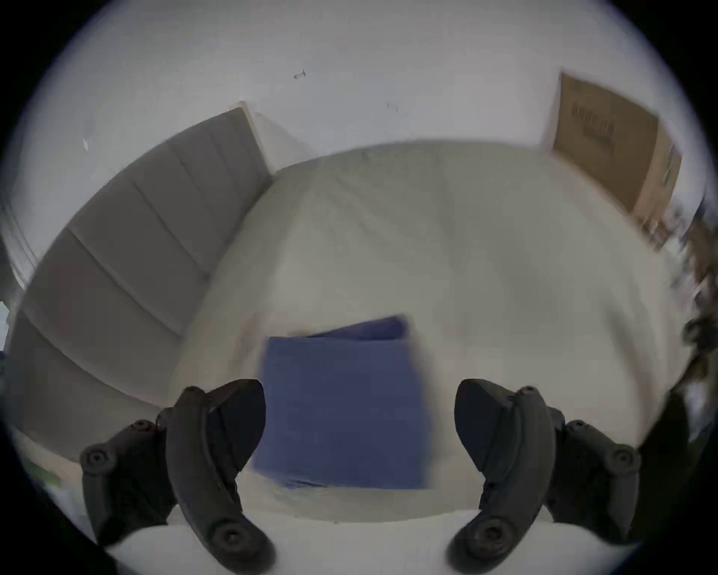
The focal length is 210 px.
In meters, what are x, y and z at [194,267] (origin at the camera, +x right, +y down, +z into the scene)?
(-0.403, -0.051, 0.419)

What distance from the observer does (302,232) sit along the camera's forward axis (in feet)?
1.567

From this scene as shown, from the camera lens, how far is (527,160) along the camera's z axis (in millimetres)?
677

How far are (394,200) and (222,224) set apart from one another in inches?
19.39

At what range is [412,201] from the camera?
0.497 meters

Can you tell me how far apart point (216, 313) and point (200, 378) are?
5.40 inches

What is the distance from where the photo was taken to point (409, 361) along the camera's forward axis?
26.0 centimetres

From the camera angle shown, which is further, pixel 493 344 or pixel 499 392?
pixel 493 344

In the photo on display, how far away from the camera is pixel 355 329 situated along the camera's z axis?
303mm

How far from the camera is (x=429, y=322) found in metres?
0.296

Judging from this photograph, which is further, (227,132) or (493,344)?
(227,132)

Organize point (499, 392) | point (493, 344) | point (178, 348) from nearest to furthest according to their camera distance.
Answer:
1. point (499, 392)
2. point (493, 344)
3. point (178, 348)

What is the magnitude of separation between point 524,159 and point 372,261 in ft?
3.243

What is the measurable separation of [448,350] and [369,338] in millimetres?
112

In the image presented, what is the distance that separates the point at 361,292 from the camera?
346 mm

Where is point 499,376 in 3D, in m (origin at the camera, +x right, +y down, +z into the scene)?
(0.188, 0.118, 0.231)

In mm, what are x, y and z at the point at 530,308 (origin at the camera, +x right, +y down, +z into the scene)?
(284, 33, 280)

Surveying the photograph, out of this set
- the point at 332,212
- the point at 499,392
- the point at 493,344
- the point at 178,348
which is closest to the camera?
the point at 499,392

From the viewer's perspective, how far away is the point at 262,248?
18.29 inches

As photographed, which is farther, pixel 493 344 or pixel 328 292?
pixel 328 292

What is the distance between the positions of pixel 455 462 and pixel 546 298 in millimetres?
306

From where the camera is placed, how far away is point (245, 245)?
0.488m

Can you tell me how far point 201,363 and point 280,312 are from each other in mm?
180
